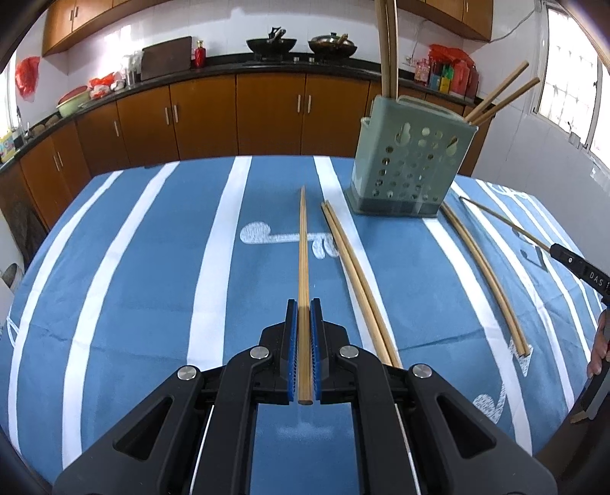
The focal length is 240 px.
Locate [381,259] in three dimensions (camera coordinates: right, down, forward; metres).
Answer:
(0.078, 0.012, 0.230)

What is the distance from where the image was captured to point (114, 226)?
0.231 metres

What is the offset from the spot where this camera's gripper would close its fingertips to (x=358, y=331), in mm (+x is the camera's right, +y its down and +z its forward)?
(43, 31, 42)

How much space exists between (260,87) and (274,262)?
3.997ft

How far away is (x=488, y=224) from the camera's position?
303 millimetres

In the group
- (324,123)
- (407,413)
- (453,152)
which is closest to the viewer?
(407,413)

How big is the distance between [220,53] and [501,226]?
1.894m

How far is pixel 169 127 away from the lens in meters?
1.074

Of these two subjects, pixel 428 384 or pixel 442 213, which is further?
pixel 442 213

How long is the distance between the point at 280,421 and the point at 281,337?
85 millimetres

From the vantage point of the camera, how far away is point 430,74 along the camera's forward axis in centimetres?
136.4

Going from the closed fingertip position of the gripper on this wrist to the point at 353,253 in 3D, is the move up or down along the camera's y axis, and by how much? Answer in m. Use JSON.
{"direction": "up", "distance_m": 0.029}

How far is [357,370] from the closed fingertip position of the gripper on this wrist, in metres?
0.067

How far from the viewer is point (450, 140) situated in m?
0.206

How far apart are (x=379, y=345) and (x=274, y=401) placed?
0.123 m

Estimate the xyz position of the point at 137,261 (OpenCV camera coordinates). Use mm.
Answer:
(-173, 14, 200)

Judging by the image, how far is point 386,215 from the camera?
0.283 m

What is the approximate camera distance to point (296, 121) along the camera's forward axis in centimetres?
122.3

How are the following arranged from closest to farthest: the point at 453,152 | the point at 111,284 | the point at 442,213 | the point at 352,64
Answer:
the point at 111,284, the point at 453,152, the point at 442,213, the point at 352,64

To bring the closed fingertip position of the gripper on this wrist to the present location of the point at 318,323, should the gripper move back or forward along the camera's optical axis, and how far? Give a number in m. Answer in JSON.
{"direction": "back", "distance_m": 0.034}

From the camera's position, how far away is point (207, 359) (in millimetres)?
146

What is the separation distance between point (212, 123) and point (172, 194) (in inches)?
43.71

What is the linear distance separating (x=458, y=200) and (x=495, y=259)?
5.49 inches

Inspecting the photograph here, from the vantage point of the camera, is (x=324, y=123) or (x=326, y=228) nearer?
(x=326, y=228)

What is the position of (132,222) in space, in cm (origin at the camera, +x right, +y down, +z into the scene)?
(-21.8, -3.1, 23.9)

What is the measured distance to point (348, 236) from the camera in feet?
0.825

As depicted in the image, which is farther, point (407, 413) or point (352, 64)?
point (352, 64)
